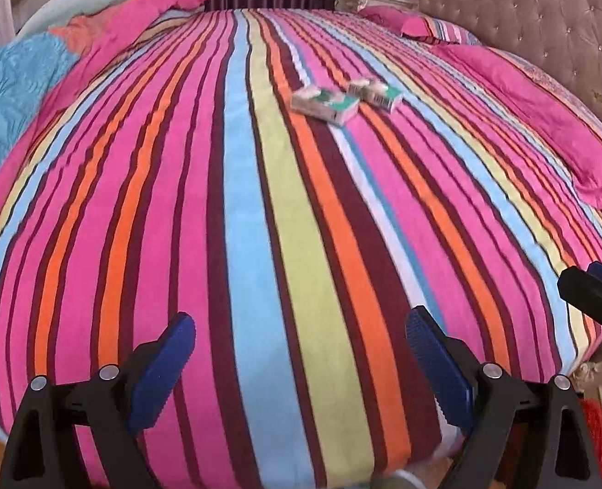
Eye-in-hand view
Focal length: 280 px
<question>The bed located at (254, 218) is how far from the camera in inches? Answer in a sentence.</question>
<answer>Its depth is about 8.5 inches.</answer>
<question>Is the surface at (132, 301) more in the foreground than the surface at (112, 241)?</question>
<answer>Yes.</answer>
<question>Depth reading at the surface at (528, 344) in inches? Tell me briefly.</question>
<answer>Close to 6.5 inches.</answer>
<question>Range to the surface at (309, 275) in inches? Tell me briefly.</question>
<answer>Roughly 7.5 inches from the viewpoint.</answer>
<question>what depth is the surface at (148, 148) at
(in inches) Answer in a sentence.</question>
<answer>It's about 10.3 inches away.</answer>
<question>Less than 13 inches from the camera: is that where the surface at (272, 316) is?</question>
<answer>Yes.</answer>
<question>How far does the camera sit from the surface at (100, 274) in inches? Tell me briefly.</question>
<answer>Around 6.9 inches.</answer>
